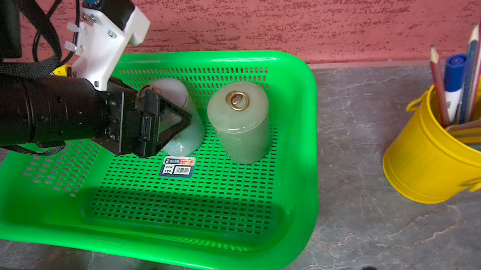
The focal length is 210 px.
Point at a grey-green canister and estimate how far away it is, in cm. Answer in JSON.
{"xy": [239, 123], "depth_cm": 25.3}
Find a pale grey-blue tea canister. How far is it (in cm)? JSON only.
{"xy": [186, 138], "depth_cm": 31.3}
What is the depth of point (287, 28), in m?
0.392
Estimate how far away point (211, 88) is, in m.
0.342
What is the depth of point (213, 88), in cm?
34.1
